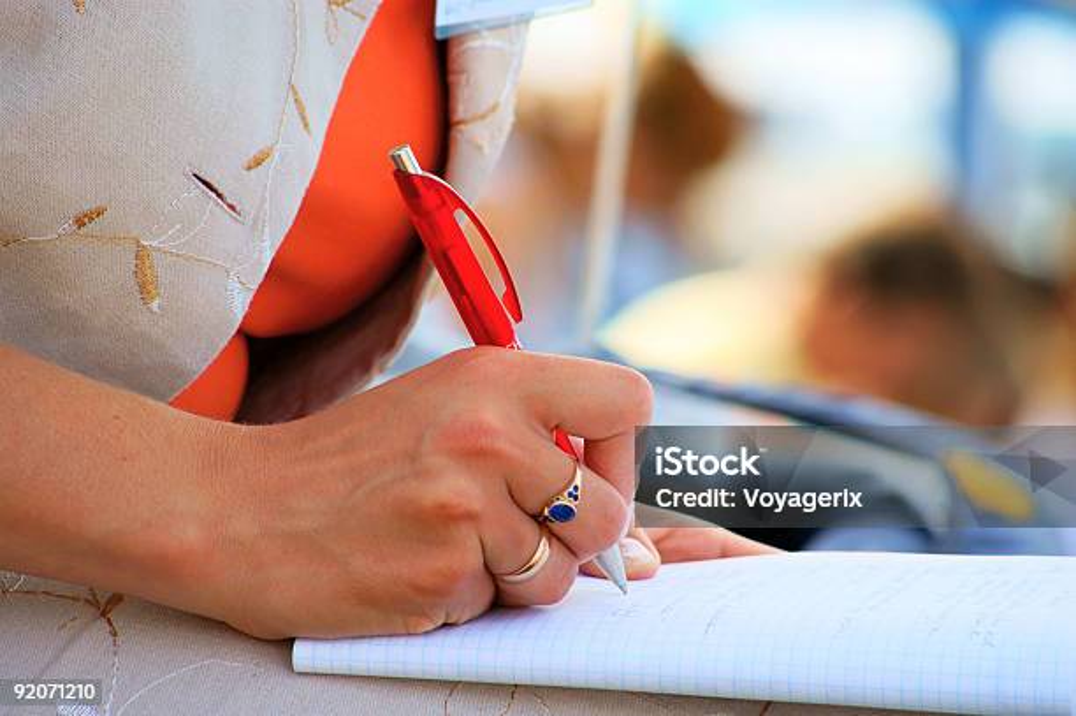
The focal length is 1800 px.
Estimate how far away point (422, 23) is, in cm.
59.1
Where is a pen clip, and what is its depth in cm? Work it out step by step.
Location: (496, 255)
Edge pixels: (447, 185), (521, 321)
Span in pixels = sqrt((521 - 447)**2 + (321 - 185)**2) = 155 px
Real span ~ 4.1 cm
Depth = focal length * real span / span in pixels = 1800 * 4.1 / 155 = 47.6 cm
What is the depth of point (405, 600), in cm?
43.2
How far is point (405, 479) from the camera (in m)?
0.433
